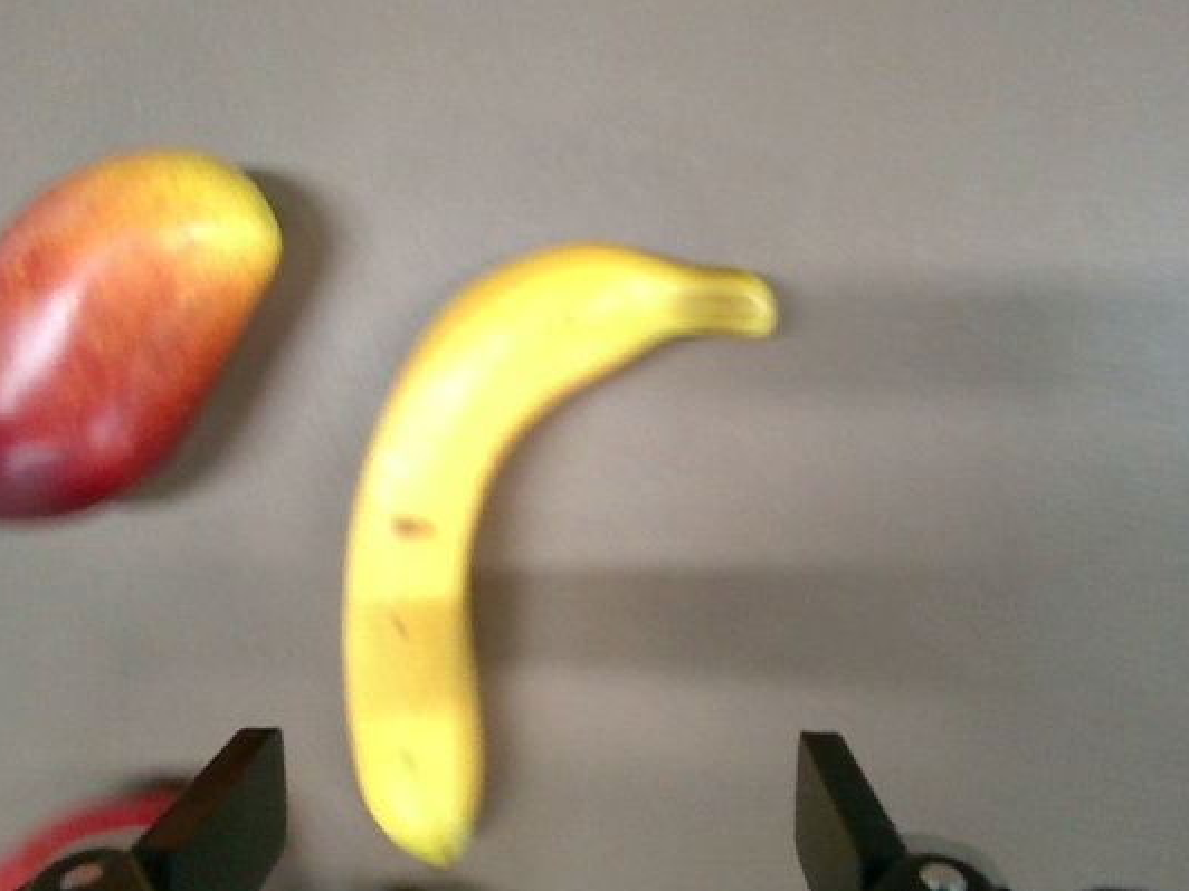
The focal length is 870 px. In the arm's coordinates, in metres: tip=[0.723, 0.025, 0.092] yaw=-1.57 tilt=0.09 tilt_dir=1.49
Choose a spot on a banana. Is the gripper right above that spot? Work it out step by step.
Banana: pixel (419, 554)
Going straight down, the gripper lands at: (591, 631)
Gap right in the image ≈ -0.041 m
Gap up in the image ≈ 0.031 m
Image right, in the arm's axes = (cos(yaw), sin(yaw)) = (cos(-1.57), sin(-1.57)) = (0.001, -1.000)
Image up, in the arm's axes = (-sin(yaw), cos(yaw)) = (1.000, 0.001)
Move = gap right × image right + gap up × image up = -0.041 × (0.001, -1.000) + 0.031 × (1.000, 0.001) = (0.031, 0.041) m
Target = tip + move = (0.723, 0.025) + (0.031, 0.041) = (0.754, 0.066) m
Length of the move = √(0.031² + 0.041²) = 0.051 m
Lined up (within 0.02 m)? 0.051 ≥ 0.02, so no
